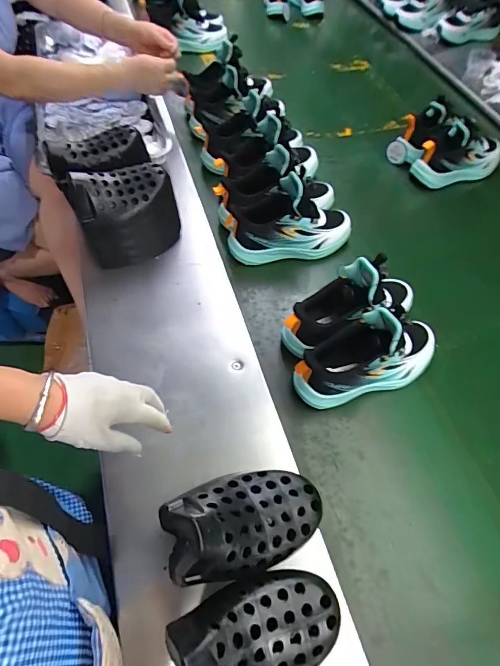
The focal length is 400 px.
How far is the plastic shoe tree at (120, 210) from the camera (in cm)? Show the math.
Edges: (66, 199), (175, 199)
Actual size across the view: about 18.1 cm
Apparent size = 175 - 66 = 109 px
Distance from the camera = focal length * actual size / apparent size = 400 * 18.1 / 109 = 66.4 cm
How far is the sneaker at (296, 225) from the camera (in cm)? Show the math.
Edges: (229, 230), (351, 229)
Actual size across the view: about 21.2 cm
Apparent size = sqrt((351 - 229)^2 + (230 - 229)^2) = 122 px
Distance from the camera = focal length * actual size / apparent size = 400 * 21.2 / 122 = 69.5 cm
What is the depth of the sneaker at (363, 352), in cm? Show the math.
Edges: (304, 403), (424, 322)
Actual size across the view: about 20.4 cm
Apparent size = sqrt((424 - 304)^2 + (403 - 322)^2) = 145 px
Distance from the camera = focal length * actual size / apparent size = 400 * 20.4 / 145 = 56.3 cm
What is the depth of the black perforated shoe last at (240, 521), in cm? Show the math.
Edges: (161, 528), (321, 498)
Actual size across the view: about 12.6 cm
Apparent size = sqrt((321 - 161)^2 + (528 - 498)^2) = 163 px
Distance from the camera = focal length * actual size / apparent size = 400 * 12.6 / 163 = 30.9 cm
